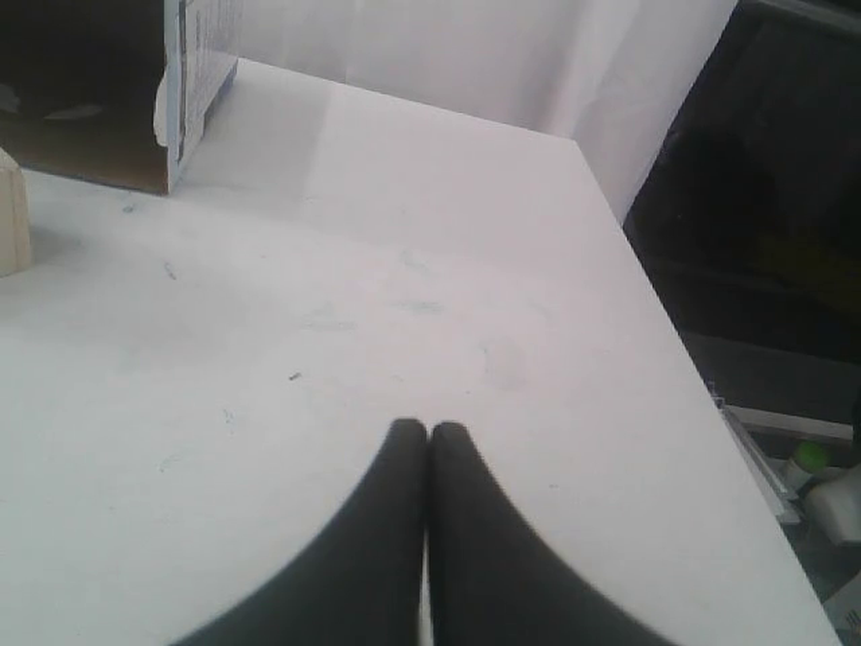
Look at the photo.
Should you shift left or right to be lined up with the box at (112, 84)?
Left.
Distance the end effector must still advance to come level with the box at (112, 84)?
~12.5in.
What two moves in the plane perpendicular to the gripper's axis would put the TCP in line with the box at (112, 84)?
Left by 7.2in, then up by 2.0in.
